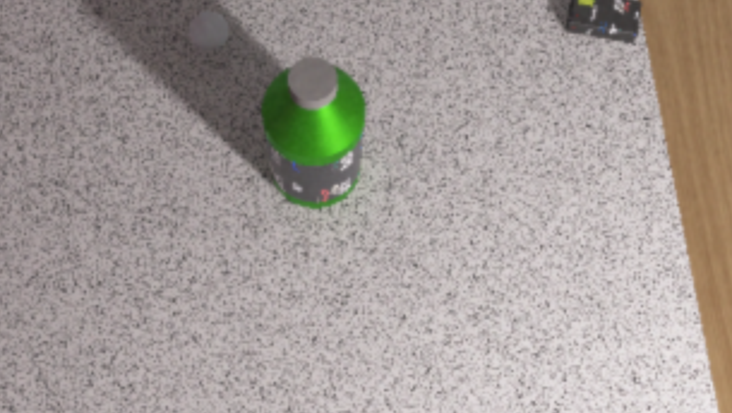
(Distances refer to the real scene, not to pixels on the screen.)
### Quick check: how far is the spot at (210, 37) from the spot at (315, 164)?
16.8 cm

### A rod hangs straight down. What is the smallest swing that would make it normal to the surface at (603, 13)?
1 degree

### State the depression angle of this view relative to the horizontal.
72 degrees

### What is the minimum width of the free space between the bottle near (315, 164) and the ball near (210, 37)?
8.6 cm

